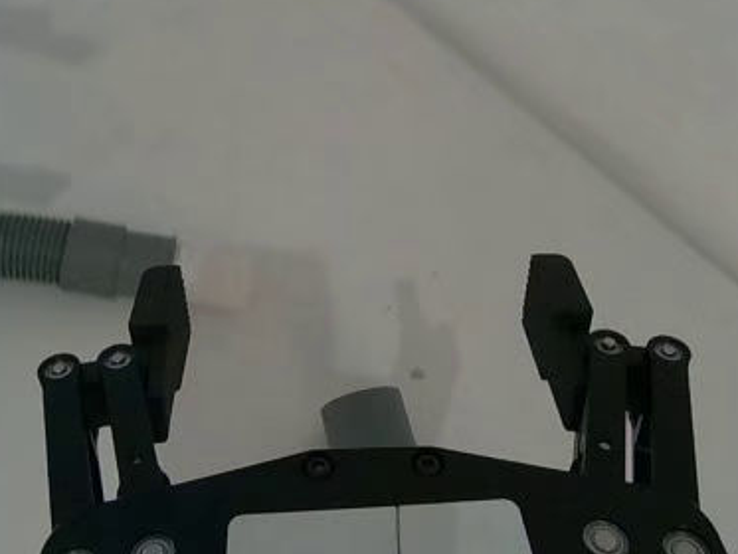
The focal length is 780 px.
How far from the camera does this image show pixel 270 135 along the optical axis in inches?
15.69

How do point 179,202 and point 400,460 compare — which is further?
point 179,202

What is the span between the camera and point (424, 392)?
13.11 inches

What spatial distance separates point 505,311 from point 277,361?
11.2cm

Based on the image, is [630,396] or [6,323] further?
[6,323]

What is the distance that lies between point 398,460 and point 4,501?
0.20 metres

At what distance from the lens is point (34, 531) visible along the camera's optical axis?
26.1cm

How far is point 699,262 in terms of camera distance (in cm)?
41.6

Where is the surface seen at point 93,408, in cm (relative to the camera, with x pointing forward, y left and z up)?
(14.6, 5.2, -2.5)

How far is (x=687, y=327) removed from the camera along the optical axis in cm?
38.3

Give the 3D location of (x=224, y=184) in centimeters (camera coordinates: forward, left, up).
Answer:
(37.5, 7.1, 4.5)

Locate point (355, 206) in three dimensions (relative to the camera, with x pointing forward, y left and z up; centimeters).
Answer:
(39.0, 0.7, 3.6)

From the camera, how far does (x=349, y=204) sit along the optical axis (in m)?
0.39

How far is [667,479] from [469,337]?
22.4cm

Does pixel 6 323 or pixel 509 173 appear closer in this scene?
pixel 6 323

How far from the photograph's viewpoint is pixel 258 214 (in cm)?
37.3

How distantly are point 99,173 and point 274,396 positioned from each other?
0.14 m

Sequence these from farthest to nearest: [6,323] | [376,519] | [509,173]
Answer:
[509,173]
[6,323]
[376,519]

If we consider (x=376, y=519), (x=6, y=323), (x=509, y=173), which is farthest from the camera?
(x=509, y=173)

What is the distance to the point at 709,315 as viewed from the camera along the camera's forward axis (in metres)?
0.39

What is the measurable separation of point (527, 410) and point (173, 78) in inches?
9.57

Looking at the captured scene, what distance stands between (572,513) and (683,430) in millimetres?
39

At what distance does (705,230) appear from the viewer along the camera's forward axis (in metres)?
0.42
